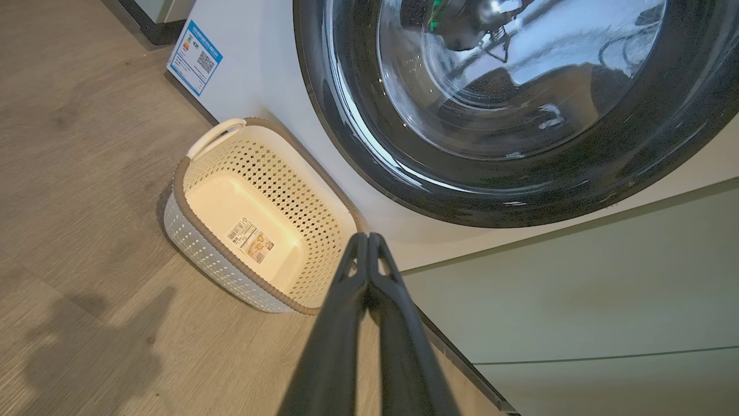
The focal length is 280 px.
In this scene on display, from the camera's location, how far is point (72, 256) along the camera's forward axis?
0.34m

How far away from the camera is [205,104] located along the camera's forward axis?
0.52m

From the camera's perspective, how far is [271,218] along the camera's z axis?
568mm

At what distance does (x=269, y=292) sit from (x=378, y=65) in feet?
1.14

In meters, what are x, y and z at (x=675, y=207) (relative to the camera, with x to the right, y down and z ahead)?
(0.407, 0.006, 0.354)

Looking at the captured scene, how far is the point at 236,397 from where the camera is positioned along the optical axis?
420 millimetres

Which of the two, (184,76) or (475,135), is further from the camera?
(184,76)

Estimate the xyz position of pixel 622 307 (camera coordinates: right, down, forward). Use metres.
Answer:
(0.462, 0.190, 0.495)

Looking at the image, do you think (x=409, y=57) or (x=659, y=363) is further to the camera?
(x=659, y=363)

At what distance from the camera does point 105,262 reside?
1.197 ft

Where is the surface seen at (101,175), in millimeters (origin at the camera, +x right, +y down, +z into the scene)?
(-389, -39, 397)

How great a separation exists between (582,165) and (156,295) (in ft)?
1.95

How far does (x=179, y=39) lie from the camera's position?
1.488 ft

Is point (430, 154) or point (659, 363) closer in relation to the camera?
point (430, 154)

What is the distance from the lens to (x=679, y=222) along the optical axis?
1.196ft

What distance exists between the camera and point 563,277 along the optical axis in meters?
0.49

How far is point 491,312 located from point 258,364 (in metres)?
0.48

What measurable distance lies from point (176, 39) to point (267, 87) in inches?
8.79

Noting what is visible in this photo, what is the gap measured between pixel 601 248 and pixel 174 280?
65.4 centimetres

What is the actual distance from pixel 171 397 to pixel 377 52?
53.6cm

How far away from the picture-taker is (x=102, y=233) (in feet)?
1.23
